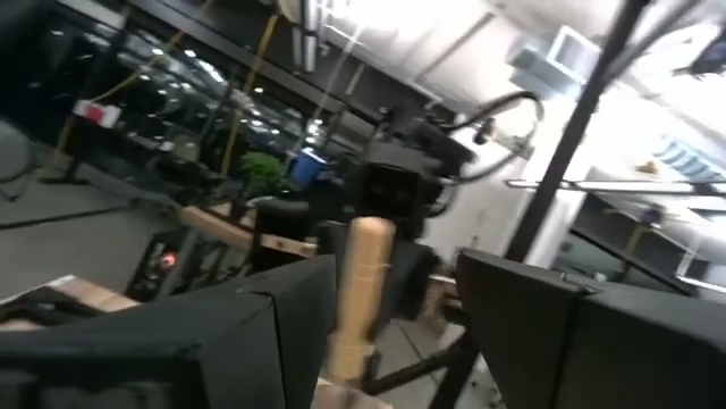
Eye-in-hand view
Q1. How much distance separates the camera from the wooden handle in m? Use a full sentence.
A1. In this image, the depth of the wooden handle is roughly 0.18 m.

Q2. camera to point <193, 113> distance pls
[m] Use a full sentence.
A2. The camera sees point <193, 113> at a depth of 4.49 m.

